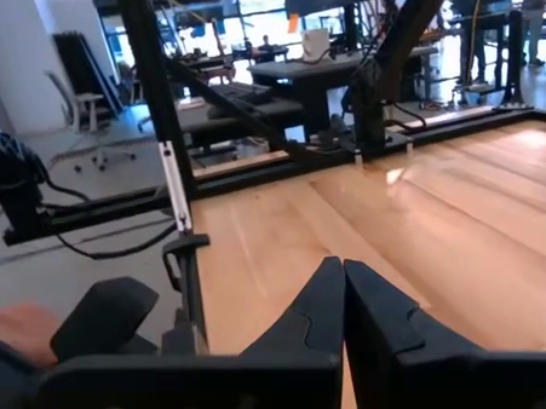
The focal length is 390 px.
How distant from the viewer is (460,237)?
1.396 ft

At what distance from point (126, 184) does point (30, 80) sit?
3.053 metres

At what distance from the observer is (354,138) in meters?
0.750

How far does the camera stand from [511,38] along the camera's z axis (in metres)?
3.785

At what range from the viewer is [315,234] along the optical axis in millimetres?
497

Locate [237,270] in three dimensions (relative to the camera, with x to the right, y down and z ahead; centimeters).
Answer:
(-3.8, 7.5, 45.2)

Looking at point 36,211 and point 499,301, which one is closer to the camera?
point 499,301

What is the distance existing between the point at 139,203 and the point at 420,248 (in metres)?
0.453

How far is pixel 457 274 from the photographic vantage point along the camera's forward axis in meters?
0.369

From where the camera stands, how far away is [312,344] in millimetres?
60

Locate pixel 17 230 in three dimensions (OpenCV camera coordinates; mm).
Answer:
(-390, 40, 635)

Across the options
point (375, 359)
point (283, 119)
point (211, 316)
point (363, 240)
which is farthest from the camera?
point (283, 119)

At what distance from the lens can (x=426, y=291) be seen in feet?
1.166

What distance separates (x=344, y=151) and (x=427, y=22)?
0.829 ft

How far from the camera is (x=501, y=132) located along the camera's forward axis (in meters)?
0.739

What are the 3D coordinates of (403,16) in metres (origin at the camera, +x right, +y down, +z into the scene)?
(0.193, -0.277, 0.558)

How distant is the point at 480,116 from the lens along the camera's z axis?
2.679ft

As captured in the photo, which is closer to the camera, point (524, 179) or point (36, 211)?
point (524, 179)

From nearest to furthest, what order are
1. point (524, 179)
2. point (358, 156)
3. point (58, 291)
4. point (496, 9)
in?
point (524, 179) < point (358, 156) < point (58, 291) < point (496, 9)

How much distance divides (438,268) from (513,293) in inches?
2.84

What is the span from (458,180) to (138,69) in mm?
502

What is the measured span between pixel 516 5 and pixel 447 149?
430.6 centimetres

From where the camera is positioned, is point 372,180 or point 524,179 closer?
point 524,179
